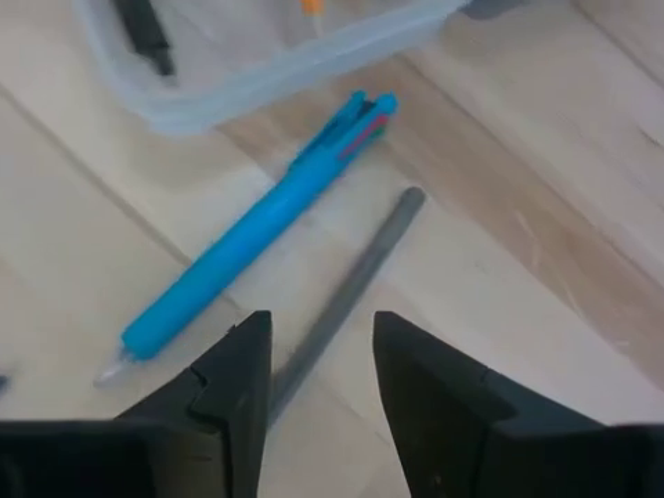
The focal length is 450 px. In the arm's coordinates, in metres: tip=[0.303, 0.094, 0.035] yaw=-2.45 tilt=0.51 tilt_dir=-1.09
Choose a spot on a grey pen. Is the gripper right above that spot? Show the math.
Grey pen: pixel (349, 300)
Going straight down, the gripper lands at: (292, 323)
Gap right in the picture ≈ 0.021 m
Gap up in the picture ≈ 0.008 m
Picture right, in the arm's axes = (cos(yaw), sin(yaw)) = (cos(-2.45), sin(-2.45)) = (-0.770, -0.638)
Picture up, in the arm's axes = (-sin(yaw), cos(yaw)) = (0.638, -0.770)
Move = gap right × picture right + gap up × picture up = 0.021 × (-0.770, -0.638) + 0.008 × (0.638, -0.770) = (-0.011, -0.020) m
Goal = tip + move = (0.303, 0.094) + (-0.011, -0.020) = (0.292, 0.074) m
Length of the move = √((-0.011)² + (-0.020)²) = 0.023 m
Lined up (within 0.02 m)? 0.023 ≥ 0.02, so no
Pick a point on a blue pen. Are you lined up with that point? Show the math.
Blue pen: pixel (260, 238)
Going straight down, the gripper lands at: (292, 323)
Gap right in the picture ≈ -0.012 m
Gap up in the picture ≈ 0.029 m
Picture right, in the arm's axes = (cos(yaw), sin(yaw)) = (cos(-2.45), sin(-2.45)) = (-0.770, -0.638)
Picture up, in the arm's axes = (-sin(yaw), cos(yaw)) = (0.638, -0.770)
Move = gap right × picture right + gap up × picture up = -0.012 × (-0.770, -0.638) + 0.029 × (0.638, -0.770) = (0.028, -0.015) m
Goal = tip + move = (0.303, 0.094) + (0.028, -0.015) = (0.331, 0.079) m
Length of the move = √(0.028² + (-0.015)²) = 0.032 m
Lined up (within 0.02 m)? 0.032 ≥ 0.02, so no
